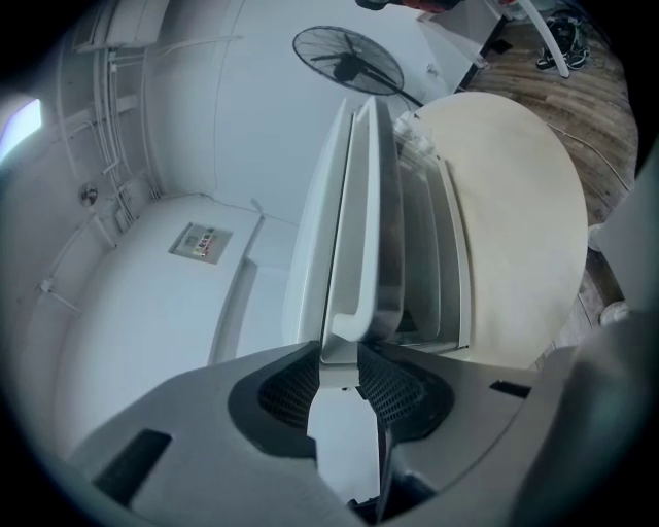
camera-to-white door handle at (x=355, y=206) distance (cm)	13.1
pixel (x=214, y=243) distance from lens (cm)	136.3
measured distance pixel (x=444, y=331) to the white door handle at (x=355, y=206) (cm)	21.6
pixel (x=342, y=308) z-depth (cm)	12.1
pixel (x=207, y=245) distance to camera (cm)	131.8
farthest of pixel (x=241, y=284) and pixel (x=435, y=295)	pixel (x=241, y=284)
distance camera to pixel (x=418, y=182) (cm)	23.9
